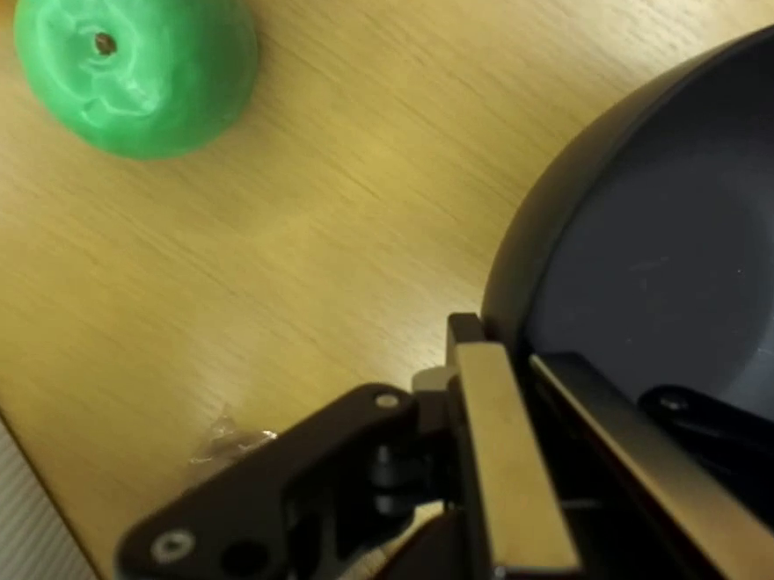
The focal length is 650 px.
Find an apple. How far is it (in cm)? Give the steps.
Position in the image: (132, 20)
Opposite edges: (18, 53), (257, 53)
Size in the image = 257 − 18 = 239 px
True size ≈ 7.9 cm
Distance from the camera = focal length × true size ÷ size in the image = 650 × 7.9 ÷ 239 = 21.5 cm
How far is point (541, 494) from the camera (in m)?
0.088
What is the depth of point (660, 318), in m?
0.203
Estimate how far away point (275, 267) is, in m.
0.297
